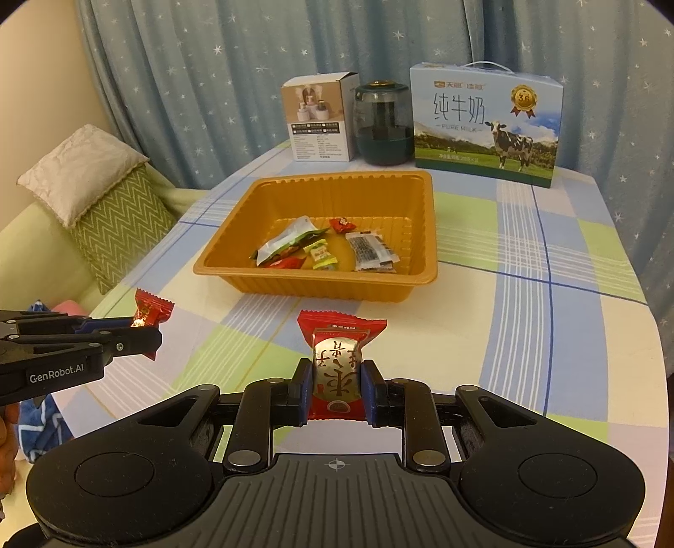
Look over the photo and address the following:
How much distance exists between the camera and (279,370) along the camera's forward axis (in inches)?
12.23

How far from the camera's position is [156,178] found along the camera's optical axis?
116.2 centimetres

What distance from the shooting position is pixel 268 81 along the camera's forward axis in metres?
0.770

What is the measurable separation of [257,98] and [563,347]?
0.999m

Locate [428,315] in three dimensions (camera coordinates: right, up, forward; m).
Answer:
(0.099, -0.026, 0.330)

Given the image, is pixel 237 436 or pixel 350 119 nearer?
pixel 237 436

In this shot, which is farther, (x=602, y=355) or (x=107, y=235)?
(x=107, y=235)

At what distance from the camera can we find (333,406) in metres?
0.130

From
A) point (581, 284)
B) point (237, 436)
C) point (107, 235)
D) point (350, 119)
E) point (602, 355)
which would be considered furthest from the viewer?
point (107, 235)

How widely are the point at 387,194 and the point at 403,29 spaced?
1.771 ft

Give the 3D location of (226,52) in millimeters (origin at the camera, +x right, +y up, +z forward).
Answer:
(-338, 732, 717)

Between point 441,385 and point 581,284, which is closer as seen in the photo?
point 441,385

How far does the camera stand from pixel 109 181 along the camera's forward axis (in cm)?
88.4

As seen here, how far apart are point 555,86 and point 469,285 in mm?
389

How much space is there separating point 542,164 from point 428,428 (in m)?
0.580

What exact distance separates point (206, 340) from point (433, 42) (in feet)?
2.276

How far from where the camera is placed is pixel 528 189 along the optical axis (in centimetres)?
47.9

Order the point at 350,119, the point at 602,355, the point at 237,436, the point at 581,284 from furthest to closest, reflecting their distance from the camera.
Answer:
1. the point at 350,119
2. the point at 581,284
3. the point at 602,355
4. the point at 237,436

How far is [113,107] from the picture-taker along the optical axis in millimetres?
990

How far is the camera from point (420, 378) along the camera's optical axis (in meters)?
0.282

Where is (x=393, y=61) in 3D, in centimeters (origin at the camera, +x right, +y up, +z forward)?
(14.8, 59.5, 64.9)

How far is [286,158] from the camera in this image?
0.700 m
